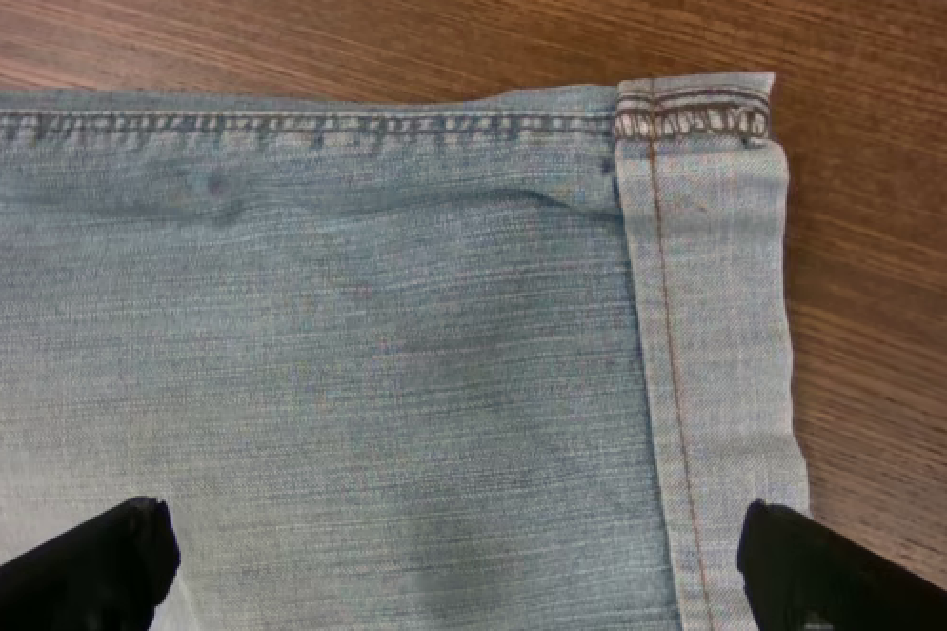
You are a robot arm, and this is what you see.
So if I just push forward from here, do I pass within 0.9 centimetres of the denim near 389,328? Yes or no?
no
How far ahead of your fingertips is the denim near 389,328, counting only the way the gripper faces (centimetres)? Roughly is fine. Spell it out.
eight centimetres
